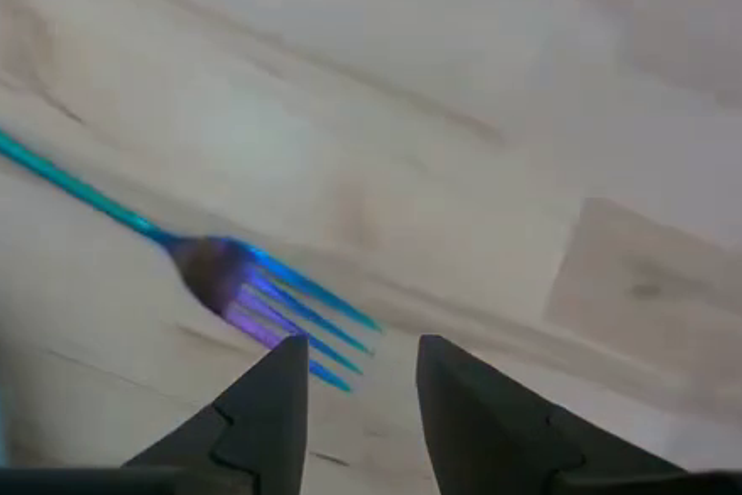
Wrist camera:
Query: Lateral shift needed to align the end effector with the fork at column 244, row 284 (millimetres)? No need to be exact.
Result: Something like 32 millimetres to the left.
Query: What distance along the pointing axis separates the jaws from the fork (millimetres)? No need to be exact.
Result: 67 millimetres along the approach axis.
